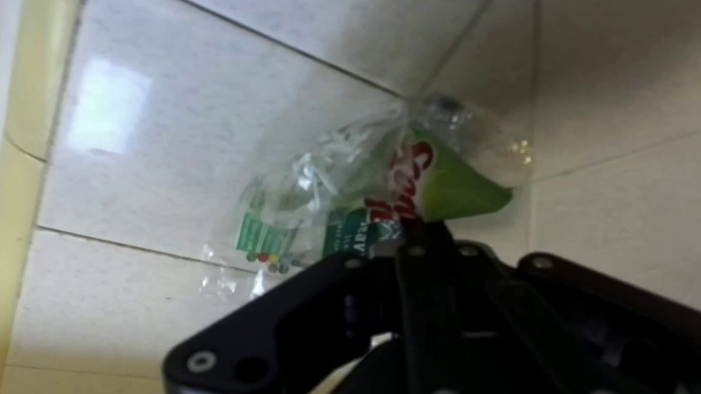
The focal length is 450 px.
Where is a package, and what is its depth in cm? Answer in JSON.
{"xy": [424, 162], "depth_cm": 15.0}
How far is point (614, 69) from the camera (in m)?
0.165
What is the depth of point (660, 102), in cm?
18.0
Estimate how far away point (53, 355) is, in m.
0.234
